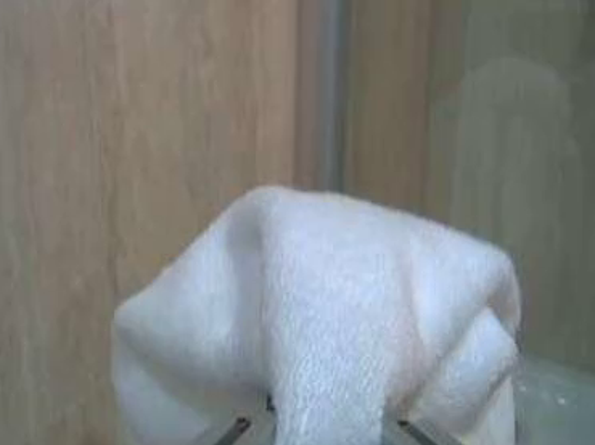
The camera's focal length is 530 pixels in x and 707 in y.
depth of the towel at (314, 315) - 17.0 centimeters
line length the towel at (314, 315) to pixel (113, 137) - 20.5 centimeters
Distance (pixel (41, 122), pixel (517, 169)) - 48.2 centimeters
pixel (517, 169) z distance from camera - 57.8 centimeters
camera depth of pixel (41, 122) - 27.8 centimeters
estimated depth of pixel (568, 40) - 48.5 centimeters
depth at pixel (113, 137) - 32.4 centimeters
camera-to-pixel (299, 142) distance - 51.0 centimeters
